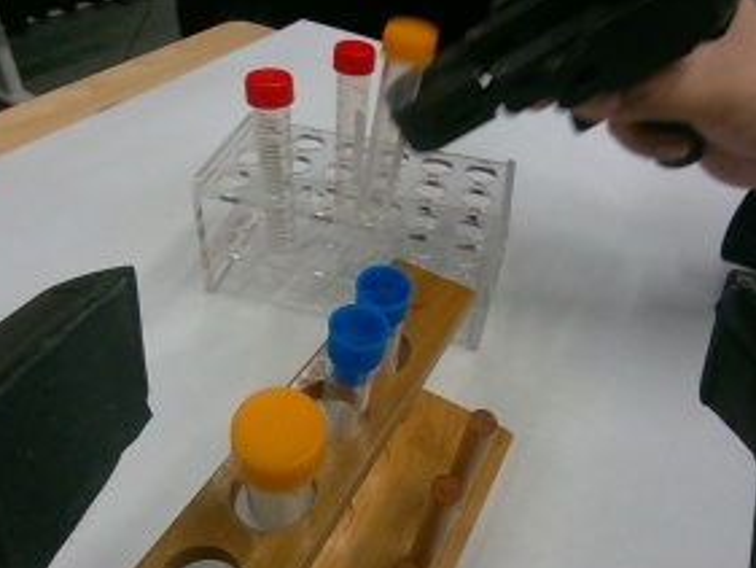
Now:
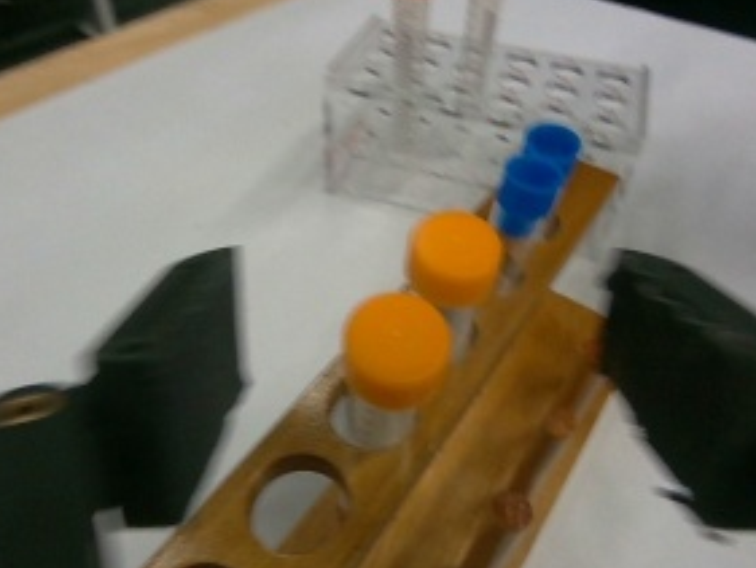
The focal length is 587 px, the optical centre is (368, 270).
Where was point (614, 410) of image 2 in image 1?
[492, 514]
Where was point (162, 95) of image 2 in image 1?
[40, 189]
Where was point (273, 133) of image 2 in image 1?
[155, 227]
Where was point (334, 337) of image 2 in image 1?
[209, 457]
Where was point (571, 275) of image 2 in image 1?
[452, 368]
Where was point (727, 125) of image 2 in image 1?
[601, 199]
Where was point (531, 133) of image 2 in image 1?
[362, 278]
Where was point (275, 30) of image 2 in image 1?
[165, 113]
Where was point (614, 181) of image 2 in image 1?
[470, 295]
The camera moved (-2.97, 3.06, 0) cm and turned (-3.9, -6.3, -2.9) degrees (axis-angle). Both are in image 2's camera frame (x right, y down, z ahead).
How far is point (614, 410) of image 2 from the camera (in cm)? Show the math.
Same point in image 1: (492, 514)
Lens distortion: small
Without the rotation = (492, 514) rotated by (3.9, 6.3, 2.9) degrees = (545, 482)
Parallax in y = 482 − 410 = 72 px
Pixels from centre = 482 − 270 = 212 px
Depth = (focal length × move down − pixels from centre × move ahead) ÷ parallax = (587 × 3.06 − 212 × 0) ÷ 72 = (1796.22 − 0) ÷ 72 = 1796.22 ÷ 72 = 24.9 cm
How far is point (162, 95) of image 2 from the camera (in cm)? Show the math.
Same point in image 1: (40, 189)
Lens distortion: small
Without the rotation = (40, 189) rotated by (3.9, 6.3, 2.9) degrees = (122, 139)
Parallax in y = 139 − 95 = 44 px
Pixels from centre = 139 − 270 = -131 px
Depth = (focal length × move down − pixels from centre × move ahead) ÷ parallax = (587 × 3.06 − (-131) × 0) ÷ 44 = (1796.22 − 0) ÷ 44 = 1796.22 ÷ 44 = 40.8 cm
